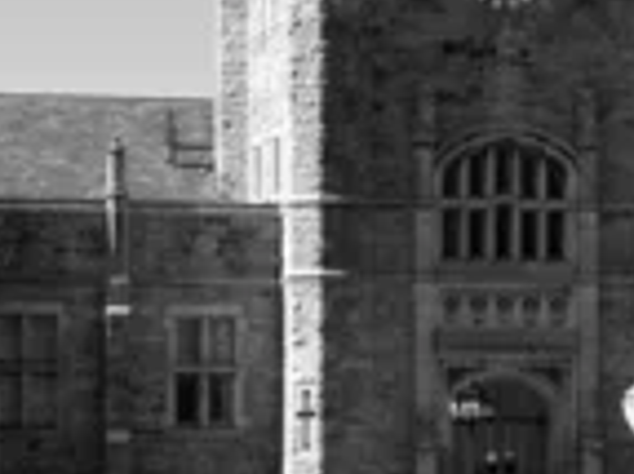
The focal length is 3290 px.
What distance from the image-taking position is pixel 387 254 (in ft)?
174

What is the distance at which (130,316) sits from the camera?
54.1 m

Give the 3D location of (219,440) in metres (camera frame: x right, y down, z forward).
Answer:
(-1.60, 3.34, 54.29)

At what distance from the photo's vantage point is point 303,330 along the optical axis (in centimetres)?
5307

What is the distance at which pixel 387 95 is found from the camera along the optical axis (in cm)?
5297

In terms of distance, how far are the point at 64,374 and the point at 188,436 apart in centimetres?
227

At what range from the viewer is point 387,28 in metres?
52.9

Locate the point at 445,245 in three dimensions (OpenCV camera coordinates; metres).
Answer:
(2.09, 0.14, 53.50)

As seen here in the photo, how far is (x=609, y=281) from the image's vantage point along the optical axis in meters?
53.8

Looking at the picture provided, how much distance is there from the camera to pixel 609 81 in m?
53.6

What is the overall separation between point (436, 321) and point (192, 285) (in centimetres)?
414

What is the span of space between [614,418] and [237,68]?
9.71 metres

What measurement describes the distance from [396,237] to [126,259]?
4.56 m

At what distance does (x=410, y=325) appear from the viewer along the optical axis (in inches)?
2091

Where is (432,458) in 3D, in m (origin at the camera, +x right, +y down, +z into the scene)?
(1.85, 3.55, 52.96)

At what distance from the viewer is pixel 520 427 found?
5455cm

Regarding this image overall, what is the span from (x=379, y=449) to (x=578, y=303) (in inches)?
161

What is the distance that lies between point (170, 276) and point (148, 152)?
4.33 meters
